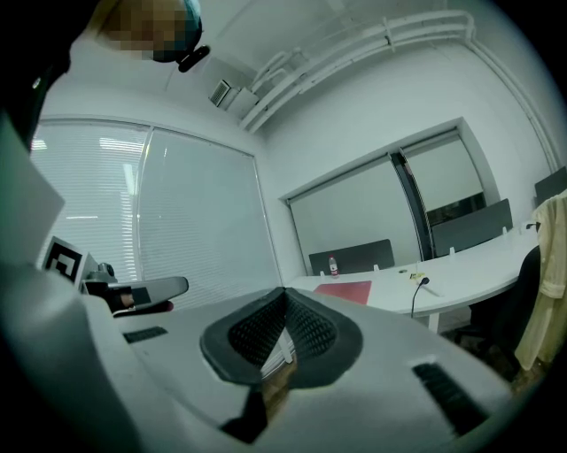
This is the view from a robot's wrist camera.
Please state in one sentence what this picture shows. The picture is a wide-angle view past a gripper's dark jaws into a white-walled office with desks, dark partitions and large windows or glass panels.
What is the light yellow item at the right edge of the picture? A piece of draped fabric, possibly a garment.
Identify the one closer to the camera: the point at (277, 108) or the point at (365, 174). the point at (365, 174)
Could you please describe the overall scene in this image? The image shows a bright office-like room through a wide-angle lens, with the dark jaws of a gripper in the foreground. A long white desk with dark partitions stands on the right, and large panels with blinds are visible on the left. White pipes run along the upper part of the wall, and part of a person with a blurred face appears at the top left.
Distance from camera to the small bottle near (332, 264): does it exceed 0.59 metres? (Y/N) Y
which is nearer, the point at (367, 236) or the point at (231, 103) the point at (367, 236)
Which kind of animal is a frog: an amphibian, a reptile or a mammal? A frog is an amphibian.
